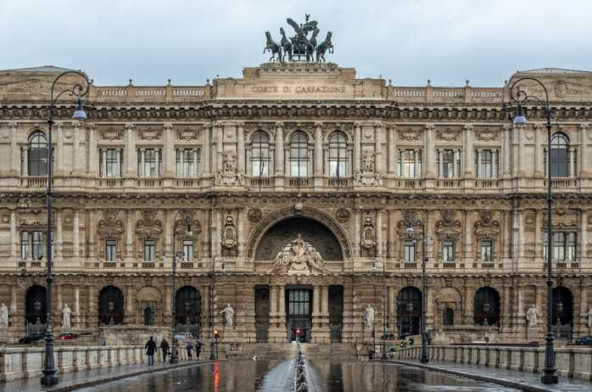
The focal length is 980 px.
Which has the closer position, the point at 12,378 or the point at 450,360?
the point at 12,378

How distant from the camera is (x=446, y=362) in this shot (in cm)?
6038

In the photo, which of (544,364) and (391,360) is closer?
(544,364)

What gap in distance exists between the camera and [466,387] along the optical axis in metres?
36.9

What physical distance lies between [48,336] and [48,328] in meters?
0.33

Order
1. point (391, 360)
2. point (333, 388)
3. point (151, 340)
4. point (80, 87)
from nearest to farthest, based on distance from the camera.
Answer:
point (333, 388) < point (80, 87) < point (151, 340) < point (391, 360)

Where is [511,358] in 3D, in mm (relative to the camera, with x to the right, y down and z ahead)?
(10556, 7943, 48094)

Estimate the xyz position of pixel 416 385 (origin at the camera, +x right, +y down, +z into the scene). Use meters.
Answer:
(4.69, 7.36, 38.19)

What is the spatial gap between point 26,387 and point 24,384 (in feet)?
4.70

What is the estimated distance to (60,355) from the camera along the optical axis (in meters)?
45.8

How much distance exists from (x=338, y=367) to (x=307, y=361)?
43.2ft

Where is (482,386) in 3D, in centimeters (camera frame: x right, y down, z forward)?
(709, 725, 3744)

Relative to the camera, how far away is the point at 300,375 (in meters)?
31.6

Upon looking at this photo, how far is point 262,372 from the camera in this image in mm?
49125

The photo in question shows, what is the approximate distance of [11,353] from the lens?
128 ft

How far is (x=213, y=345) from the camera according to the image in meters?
77.2

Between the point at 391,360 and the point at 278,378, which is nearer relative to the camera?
the point at 278,378

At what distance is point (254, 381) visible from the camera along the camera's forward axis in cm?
4122

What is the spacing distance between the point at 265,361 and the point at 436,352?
13135 millimetres

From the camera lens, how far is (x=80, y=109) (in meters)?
45.3

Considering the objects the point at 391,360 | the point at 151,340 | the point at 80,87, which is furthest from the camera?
the point at 391,360

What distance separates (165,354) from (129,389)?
99.9 ft

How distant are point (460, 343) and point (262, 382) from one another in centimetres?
4089
